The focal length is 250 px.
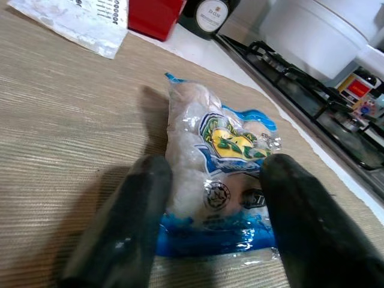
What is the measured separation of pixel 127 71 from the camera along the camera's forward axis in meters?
0.188

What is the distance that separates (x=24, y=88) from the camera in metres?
0.119

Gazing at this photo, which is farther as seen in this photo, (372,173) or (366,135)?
(366,135)

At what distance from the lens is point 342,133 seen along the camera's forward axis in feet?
1.226

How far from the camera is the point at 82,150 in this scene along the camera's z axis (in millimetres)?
109

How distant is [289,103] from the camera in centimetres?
35.0

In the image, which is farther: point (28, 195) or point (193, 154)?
point (193, 154)

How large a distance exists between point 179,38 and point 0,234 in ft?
1.118

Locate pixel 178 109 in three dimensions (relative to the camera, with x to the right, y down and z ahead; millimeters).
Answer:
(-9, -19, 133)

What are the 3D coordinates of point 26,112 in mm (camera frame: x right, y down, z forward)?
(-76, -15, 109)

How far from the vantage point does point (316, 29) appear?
0.413 m

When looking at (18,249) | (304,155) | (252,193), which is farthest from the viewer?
(304,155)

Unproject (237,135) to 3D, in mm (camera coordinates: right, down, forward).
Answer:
(25, -6, 145)

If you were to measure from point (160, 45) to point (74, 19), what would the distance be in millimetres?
112

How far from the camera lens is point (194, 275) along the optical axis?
91mm

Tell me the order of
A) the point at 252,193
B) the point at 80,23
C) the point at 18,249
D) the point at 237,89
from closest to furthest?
the point at 18,249, the point at 252,193, the point at 80,23, the point at 237,89

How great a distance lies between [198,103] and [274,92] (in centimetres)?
26.7

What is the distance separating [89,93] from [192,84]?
0.061m

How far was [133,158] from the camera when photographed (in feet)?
0.397

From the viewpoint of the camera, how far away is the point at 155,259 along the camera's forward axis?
0.088m

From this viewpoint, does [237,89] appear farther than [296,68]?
No

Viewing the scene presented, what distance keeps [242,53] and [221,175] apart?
392 millimetres

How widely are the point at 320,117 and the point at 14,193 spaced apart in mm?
392
